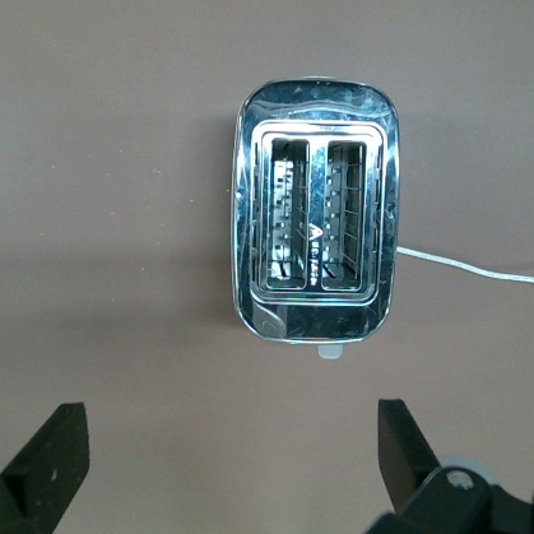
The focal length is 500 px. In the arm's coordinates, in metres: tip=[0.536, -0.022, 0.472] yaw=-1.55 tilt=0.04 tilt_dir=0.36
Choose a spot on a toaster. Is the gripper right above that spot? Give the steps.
Toaster: at (316, 230)
Going straight down, the gripper lands at: (255, 267)
Gap right in the picture ≈ 0.060 m
Gap up in the picture ≈ 0.034 m
Picture right, in the arm's axes = (cos(yaw), sin(yaw)) = (cos(-1.55), sin(-1.55)) = (0.021, -1.000)
Picture up, in the arm's axes = (-sin(yaw), cos(yaw)) = (1.000, 0.021)
Move = gap right · picture right + gap up · picture up = 0.060 · (0.021, -1.000) + 0.034 · (1.000, 0.021) = (0.035, -0.059) m
New position = tip + move = (0.536, -0.022) + (0.035, -0.059) = (0.571, -0.081) m
Distance to move = √(0.035² + (-0.059)²) = 0.069 m
Lined up (within 0.02 m)? 0.069 ≥ 0.02, so no
